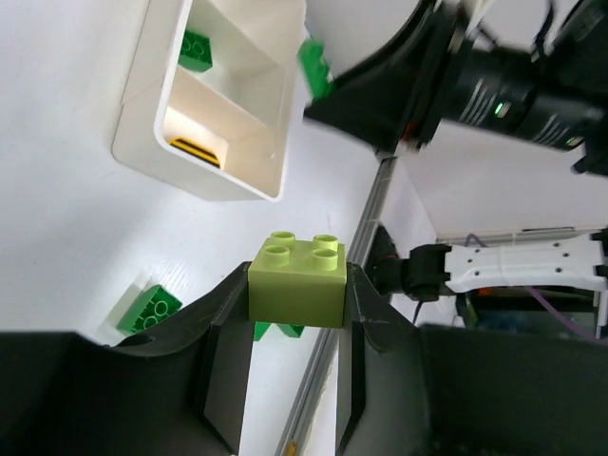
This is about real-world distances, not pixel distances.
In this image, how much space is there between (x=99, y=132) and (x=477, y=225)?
83.2cm

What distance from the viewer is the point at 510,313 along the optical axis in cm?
398.7

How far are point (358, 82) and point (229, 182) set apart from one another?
13.8 cm

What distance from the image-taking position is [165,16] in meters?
0.33

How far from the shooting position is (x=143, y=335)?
0.08 meters

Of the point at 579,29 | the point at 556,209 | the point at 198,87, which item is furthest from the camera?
the point at 556,209

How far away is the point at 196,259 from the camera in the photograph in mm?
394

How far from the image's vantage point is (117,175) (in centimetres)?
33.6

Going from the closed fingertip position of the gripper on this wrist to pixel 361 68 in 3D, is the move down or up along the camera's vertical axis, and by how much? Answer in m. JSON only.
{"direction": "up", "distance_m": 0.141}

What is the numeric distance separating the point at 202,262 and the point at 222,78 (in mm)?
221

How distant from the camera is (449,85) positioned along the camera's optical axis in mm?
245

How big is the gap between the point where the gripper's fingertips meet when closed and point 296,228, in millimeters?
385

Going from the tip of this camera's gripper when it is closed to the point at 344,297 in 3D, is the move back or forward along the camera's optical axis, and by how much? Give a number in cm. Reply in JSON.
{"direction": "back", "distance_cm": 3.2}

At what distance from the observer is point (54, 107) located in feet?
0.98

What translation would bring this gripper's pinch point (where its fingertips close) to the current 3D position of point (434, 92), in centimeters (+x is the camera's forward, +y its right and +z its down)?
(10.2, 9.5, -11.1)

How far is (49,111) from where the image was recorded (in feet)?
0.97

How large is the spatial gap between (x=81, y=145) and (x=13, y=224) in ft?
0.27

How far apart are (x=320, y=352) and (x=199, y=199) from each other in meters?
0.29

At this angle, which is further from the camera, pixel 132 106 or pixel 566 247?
pixel 566 247

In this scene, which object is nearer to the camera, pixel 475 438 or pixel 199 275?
pixel 475 438

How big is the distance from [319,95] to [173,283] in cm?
22.6

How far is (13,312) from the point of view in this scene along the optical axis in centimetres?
26.7

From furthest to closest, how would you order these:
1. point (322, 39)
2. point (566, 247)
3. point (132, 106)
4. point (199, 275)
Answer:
point (322, 39), point (566, 247), point (199, 275), point (132, 106)

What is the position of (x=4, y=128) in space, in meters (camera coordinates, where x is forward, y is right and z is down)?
(0.272, -0.221, -0.076)

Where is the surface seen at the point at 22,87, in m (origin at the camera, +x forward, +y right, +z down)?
(0.284, -0.217, -0.110)

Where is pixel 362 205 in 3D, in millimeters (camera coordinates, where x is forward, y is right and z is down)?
(695, 108, -48)

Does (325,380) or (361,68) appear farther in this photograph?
(325,380)
